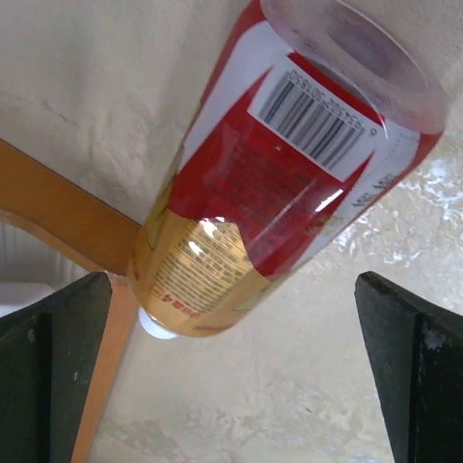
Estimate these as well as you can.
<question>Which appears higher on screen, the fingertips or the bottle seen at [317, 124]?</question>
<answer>the bottle seen at [317, 124]</answer>
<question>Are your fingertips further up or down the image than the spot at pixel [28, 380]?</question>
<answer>up</answer>
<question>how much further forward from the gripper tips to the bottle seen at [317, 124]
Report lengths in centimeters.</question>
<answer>about 0.9 cm</answer>
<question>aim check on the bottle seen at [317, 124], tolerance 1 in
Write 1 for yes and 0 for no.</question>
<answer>0</answer>
